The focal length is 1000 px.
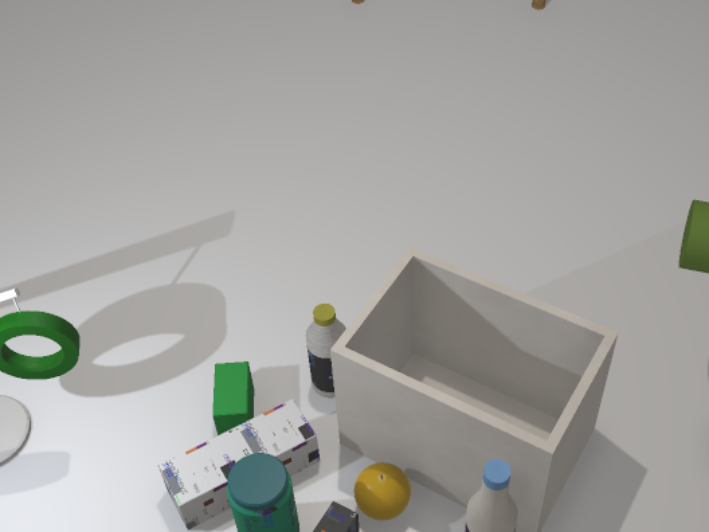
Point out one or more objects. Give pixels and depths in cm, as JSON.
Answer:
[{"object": "jar", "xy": [263, 505], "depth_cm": 119.5}, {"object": "block", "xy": [232, 395], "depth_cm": 138.5}]

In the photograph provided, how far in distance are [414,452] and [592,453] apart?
0.864 feet

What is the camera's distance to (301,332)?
154.3 cm

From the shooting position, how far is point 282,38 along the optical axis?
6.726 feet

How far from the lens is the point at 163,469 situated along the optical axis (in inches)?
51.87

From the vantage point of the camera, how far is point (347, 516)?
1281 millimetres

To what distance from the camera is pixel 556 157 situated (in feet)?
5.84

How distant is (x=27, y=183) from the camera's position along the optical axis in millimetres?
1793

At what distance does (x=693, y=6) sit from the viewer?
6.785 feet

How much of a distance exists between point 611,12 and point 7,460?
4.748ft

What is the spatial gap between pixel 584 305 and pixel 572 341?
285 mm

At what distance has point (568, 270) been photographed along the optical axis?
1602mm

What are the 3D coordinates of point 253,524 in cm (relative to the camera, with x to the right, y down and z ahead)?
(-12.3, 31.5, 122.3)

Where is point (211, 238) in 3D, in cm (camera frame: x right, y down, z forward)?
(-23.9, -4.6, 168.4)
